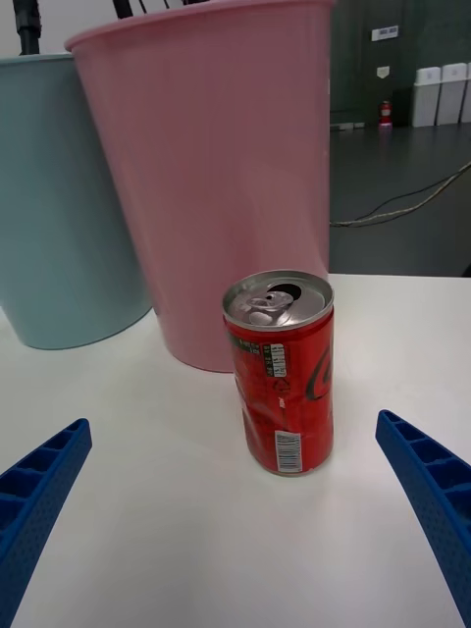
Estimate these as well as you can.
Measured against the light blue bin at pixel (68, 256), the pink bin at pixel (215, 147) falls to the right in the image.
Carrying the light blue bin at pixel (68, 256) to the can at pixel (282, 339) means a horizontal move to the right in the frame.
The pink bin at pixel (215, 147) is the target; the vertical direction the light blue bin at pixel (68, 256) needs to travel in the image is up.
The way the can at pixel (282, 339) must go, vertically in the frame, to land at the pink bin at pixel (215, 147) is up.
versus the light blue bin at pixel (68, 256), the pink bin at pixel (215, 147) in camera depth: closer
